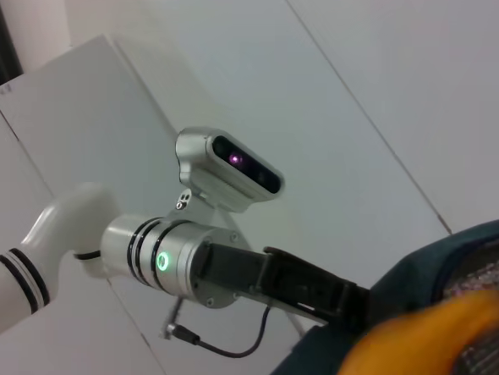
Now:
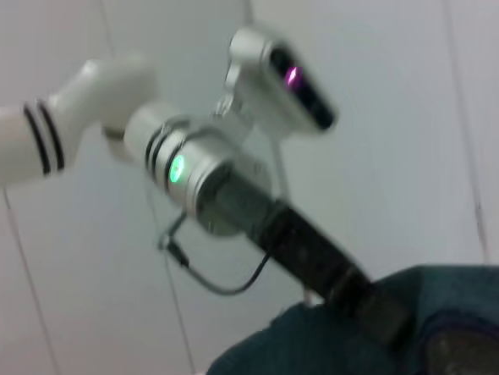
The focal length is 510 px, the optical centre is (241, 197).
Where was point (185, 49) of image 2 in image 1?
[138, 189]
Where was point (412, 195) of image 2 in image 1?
[384, 231]
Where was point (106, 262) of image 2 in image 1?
out of view
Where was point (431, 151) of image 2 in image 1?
[381, 183]
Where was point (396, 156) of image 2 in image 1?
[354, 202]
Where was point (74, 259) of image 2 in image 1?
out of view
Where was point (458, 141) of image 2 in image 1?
[398, 164]
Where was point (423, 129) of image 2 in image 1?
[365, 167]
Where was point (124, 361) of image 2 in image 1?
out of view
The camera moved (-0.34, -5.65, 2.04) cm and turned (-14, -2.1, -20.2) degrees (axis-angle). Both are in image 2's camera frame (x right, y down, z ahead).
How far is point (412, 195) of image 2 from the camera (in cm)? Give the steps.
Match in image 1: (384, 231)
Lens distortion: small
Without the rotation = (384, 231) rotated by (14, 2.1, 20.2) degrees = (405, 159)
Parallax in y = 159 - 195 = -36 px
Pixels from centre = 159 - 197 = -38 px
Depth = (focal length * move down - pixels from centre * move ahead) / parallax = (510 * (-5.65) - (-38) * 2.04) / (-36) = (-2881.5 - (-77.52)) / (-36) = -2803.98 / (-36) = 77.9 cm
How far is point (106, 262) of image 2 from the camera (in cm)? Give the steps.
Match in image 1: out of view, so can't triangulate
Depth ~ 143.6 cm
